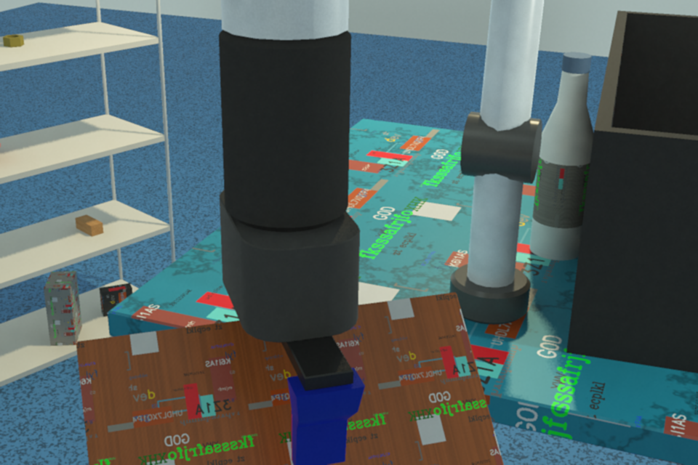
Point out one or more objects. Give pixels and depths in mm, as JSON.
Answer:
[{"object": "bottle", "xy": [563, 166], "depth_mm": 1052}]

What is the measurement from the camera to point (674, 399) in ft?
2.734

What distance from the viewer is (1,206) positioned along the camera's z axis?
3199 millimetres

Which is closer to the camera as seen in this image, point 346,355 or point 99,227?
point 346,355

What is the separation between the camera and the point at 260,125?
348mm

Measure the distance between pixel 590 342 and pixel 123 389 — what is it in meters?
0.591

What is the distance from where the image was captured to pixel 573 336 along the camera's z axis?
0.896 m

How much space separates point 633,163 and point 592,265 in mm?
103

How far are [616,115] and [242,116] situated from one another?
1131 mm

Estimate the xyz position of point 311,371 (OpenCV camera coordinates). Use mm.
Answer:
(-14, 51, 349)

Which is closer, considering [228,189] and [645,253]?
[228,189]

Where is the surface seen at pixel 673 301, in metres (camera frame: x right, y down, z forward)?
(0.291, 0.062, 0.855)

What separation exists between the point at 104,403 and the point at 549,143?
75.3 cm

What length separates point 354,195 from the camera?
1.273 metres

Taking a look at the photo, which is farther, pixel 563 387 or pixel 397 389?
pixel 563 387

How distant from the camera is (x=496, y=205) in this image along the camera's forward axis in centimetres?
91.7

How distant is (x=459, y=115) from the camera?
4.284 meters

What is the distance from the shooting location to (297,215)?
361 mm
